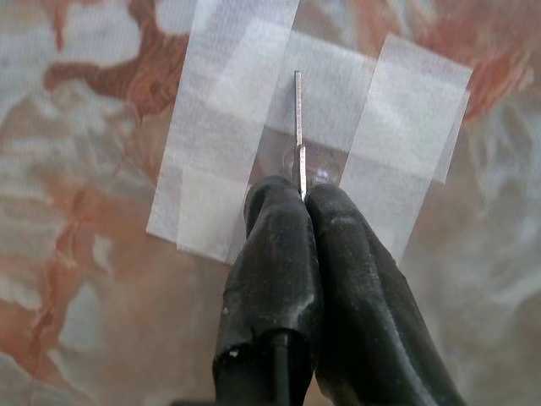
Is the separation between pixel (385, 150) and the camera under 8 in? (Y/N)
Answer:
Y
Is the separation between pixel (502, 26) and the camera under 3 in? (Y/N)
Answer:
N
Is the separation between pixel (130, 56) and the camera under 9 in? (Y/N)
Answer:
Y
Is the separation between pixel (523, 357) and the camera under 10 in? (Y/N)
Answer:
Y
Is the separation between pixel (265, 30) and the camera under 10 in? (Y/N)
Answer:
Y
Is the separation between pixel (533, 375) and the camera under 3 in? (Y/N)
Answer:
N
